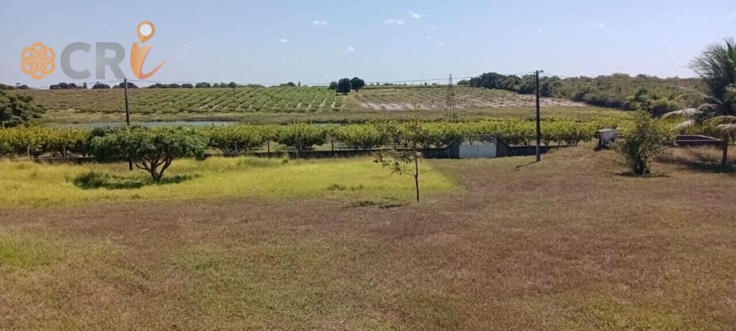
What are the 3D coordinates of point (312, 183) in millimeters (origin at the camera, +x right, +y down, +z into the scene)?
(-2054, 660, 17719)

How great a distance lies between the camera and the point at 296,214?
42.1ft

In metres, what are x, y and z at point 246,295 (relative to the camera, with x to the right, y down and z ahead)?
(-1.78, 1.91, 7.02)

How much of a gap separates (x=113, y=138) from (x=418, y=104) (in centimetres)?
5431

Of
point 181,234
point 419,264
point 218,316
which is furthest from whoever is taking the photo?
point 181,234

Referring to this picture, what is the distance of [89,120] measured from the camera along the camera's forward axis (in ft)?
166

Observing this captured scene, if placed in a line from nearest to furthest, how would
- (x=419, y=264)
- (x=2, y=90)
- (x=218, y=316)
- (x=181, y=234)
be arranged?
(x=218, y=316) < (x=419, y=264) < (x=181, y=234) < (x=2, y=90)

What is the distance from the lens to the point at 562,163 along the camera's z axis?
23250 mm

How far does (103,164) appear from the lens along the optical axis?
77.3 ft

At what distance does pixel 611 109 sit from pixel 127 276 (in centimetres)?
6649

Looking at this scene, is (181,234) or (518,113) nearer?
(181,234)

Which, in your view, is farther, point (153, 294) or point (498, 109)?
point (498, 109)

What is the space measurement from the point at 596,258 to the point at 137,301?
7.55 meters

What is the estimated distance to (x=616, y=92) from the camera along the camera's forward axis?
225ft

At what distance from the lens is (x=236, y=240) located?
1009 cm

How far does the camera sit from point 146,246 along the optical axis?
9.70 metres

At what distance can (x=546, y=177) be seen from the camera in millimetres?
19203

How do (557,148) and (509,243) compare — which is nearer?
(509,243)

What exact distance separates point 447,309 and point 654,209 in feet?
28.2

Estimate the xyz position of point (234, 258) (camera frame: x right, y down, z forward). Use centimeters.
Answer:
(-246, 172, 881)

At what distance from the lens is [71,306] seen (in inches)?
261

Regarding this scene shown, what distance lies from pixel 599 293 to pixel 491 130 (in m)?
26.5

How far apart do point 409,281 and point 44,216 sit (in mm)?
10660
